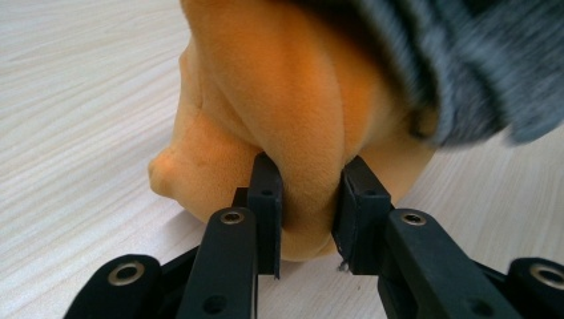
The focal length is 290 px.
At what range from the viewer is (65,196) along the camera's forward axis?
0.503ft

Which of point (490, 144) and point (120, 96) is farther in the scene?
point (490, 144)

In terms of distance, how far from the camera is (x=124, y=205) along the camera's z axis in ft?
0.509

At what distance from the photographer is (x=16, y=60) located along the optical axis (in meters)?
0.214

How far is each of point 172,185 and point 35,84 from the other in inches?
6.67

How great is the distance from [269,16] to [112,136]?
14.7cm

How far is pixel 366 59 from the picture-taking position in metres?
0.081

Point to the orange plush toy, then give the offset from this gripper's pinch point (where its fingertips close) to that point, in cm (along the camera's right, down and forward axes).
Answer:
(293,113), offset (-0.7, -1.9, -3.7)

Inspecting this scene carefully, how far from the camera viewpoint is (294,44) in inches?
3.36

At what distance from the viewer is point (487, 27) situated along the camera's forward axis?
0.073 metres

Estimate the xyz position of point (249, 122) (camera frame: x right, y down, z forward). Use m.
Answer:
(-0.009, -0.010, 0.081)

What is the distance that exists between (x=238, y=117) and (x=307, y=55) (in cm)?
2.7

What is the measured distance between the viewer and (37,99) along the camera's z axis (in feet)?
0.634

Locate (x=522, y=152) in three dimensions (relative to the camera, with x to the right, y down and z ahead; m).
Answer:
(0.197, -0.005, 0.233)

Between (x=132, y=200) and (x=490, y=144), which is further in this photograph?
(x=490, y=144)

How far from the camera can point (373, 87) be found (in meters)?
0.090

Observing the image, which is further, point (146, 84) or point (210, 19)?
point (146, 84)

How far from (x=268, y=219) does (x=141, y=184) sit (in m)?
0.120
